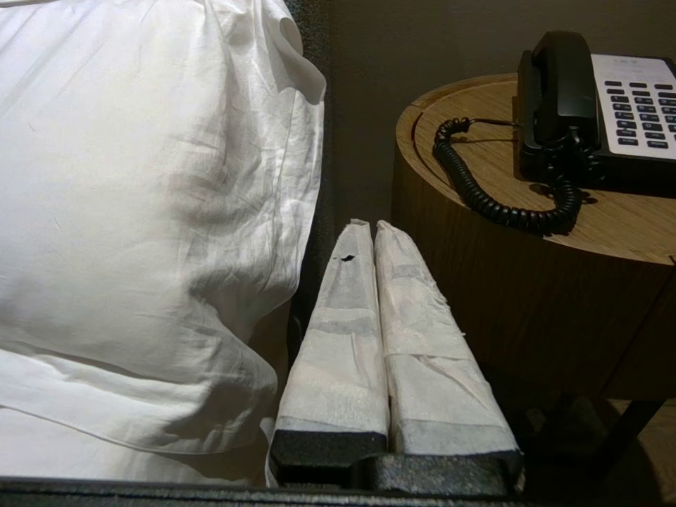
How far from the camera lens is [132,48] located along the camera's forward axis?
37.1cm

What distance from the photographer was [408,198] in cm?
43.1

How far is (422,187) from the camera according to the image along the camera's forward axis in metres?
0.401

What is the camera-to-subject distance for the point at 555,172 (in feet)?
1.267

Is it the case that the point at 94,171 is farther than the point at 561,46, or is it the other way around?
the point at 561,46

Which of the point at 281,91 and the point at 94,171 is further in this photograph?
the point at 281,91

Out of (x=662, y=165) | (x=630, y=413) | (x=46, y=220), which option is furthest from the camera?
(x=630, y=413)

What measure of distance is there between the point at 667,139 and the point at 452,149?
0.173 metres

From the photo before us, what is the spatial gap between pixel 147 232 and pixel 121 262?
0.078ft

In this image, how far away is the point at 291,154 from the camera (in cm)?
42.8

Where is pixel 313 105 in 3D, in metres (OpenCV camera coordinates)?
(-0.023, -0.139, 0.435)

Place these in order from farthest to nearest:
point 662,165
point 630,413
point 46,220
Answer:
1. point 630,413
2. point 662,165
3. point 46,220

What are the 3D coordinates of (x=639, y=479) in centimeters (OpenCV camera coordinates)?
(51.0, 38.2, 77.7)

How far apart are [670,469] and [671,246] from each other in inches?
26.79

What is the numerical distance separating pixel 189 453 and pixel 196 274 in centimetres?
10.5

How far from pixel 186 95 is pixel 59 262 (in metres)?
0.159

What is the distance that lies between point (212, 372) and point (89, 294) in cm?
8.5

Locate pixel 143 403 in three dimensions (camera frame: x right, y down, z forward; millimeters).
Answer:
(-113, 87, 265)

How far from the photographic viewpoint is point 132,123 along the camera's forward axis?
32.4 centimetres

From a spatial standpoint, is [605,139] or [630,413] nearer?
[605,139]

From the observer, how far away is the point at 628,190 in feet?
1.281

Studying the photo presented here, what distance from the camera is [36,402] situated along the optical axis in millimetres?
251

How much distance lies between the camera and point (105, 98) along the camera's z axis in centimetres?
33.5
